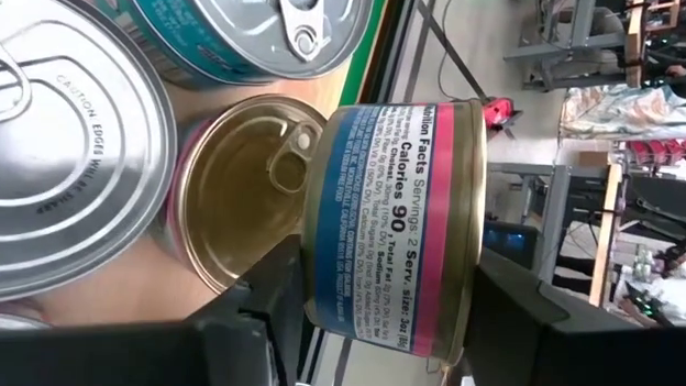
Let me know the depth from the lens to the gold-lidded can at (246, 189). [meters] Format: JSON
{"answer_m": 0.141}
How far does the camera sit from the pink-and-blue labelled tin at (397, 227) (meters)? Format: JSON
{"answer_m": 0.086}
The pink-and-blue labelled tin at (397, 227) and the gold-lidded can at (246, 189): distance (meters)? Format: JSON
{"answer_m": 0.076}
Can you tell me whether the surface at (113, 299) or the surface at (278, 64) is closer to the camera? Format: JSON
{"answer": "surface at (278, 64)"}
